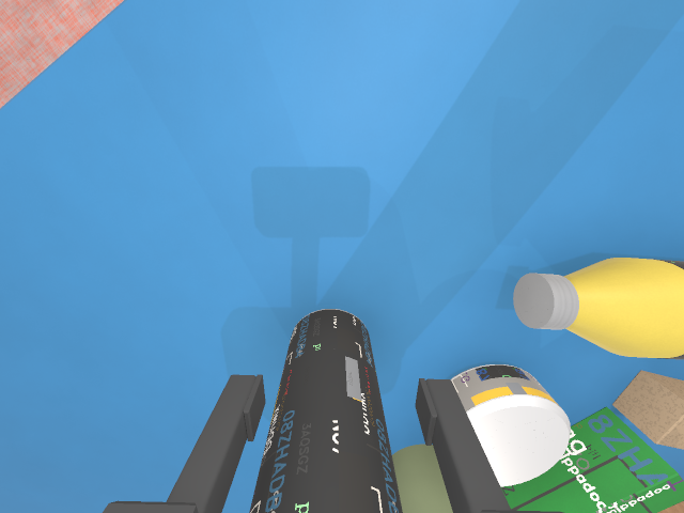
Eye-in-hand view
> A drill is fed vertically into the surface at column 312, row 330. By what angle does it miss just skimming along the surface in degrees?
0
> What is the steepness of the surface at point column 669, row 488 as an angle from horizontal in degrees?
0
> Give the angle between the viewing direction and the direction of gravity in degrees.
21
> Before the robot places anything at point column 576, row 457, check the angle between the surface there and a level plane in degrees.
90
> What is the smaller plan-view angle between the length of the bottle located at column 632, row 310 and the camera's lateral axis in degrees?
5
